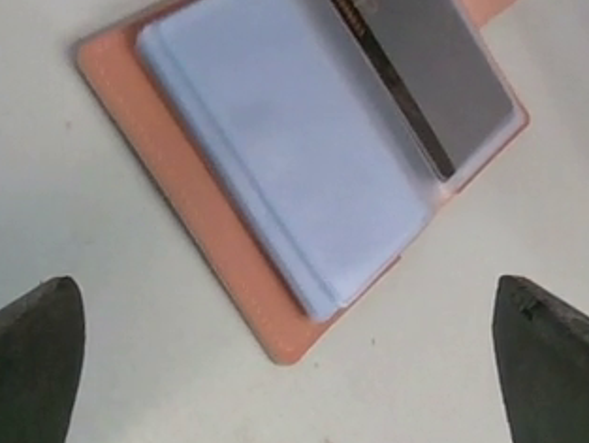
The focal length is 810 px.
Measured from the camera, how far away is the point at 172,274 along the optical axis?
21.6 cm

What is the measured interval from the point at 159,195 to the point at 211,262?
2.3 cm

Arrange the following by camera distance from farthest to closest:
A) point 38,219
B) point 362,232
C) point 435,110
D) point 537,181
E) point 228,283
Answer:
point 537,181, point 435,110, point 362,232, point 228,283, point 38,219

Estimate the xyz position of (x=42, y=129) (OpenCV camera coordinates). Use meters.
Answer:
(-0.064, -0.023, 0.203)

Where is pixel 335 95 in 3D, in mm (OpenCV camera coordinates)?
(13, -40, 252)

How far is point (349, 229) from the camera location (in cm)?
24.4

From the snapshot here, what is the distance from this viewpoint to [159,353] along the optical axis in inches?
8.20

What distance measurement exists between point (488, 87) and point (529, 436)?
192mm

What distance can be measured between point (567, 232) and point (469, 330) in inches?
3.08

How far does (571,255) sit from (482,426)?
0.09m

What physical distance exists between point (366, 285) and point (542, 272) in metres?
0.10

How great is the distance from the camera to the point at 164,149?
0.22 meters

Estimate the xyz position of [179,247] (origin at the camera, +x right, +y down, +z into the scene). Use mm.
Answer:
(-31, 7, 219)

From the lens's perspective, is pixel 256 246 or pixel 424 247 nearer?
pixel 256 246

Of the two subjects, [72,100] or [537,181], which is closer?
[72,100]

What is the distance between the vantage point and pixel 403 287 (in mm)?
267

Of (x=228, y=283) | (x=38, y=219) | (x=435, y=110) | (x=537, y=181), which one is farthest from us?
(x=537, y=181)

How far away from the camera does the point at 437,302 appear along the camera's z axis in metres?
0.28

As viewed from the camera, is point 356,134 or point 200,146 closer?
point 200,146

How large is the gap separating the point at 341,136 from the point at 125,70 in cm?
7.0

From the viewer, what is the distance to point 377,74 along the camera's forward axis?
26.5 centimetres

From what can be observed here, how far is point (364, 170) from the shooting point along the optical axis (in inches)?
9.93

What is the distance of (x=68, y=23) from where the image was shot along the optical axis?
0.21 meters
